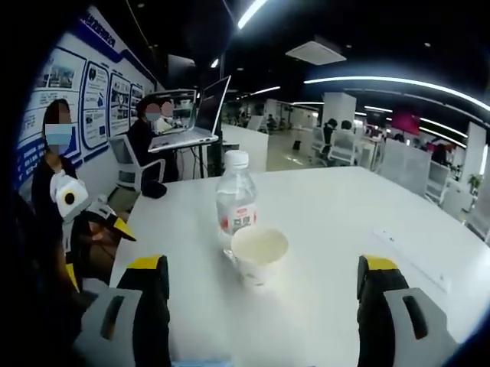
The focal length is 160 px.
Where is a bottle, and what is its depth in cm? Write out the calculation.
Pixel: (235, 190)
Endpoints: (217, 194), (256, 194)
Apparent size = 256 - 217 = 39 px
True size: about 5.4 cm
Distance from the camera = focal length * true size / apparent size = 160 * 5.4 / 39 = 22.2 cm
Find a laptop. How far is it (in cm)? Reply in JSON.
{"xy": [208, 130], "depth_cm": 58.7}
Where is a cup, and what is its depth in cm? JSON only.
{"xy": [259, 248], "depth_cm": 18.8}
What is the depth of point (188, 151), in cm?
159.2
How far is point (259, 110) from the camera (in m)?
5.10
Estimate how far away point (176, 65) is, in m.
0.99
